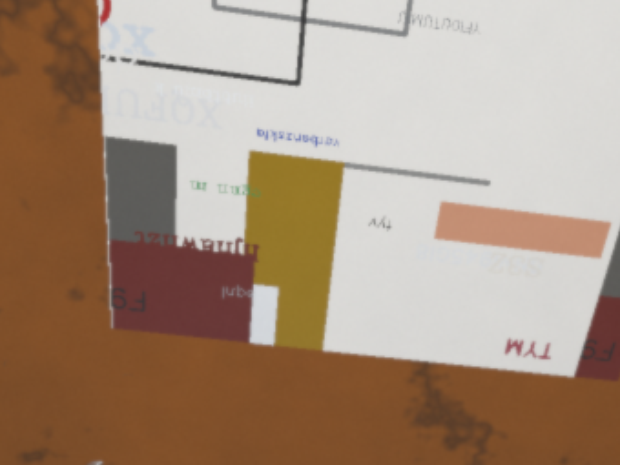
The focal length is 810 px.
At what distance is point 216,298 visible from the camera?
0.322 meters

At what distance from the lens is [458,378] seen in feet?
1.086

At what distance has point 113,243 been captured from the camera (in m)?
0.315

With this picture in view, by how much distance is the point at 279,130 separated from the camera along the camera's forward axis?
0.953 feet

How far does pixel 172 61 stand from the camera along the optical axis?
283mm

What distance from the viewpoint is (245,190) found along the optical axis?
301 millimetres

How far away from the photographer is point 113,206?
308mm

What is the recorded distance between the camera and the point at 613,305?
31.1cm

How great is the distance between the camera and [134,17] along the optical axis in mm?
278

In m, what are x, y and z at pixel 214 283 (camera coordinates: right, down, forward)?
(-0.037, 0.020, 0.319)
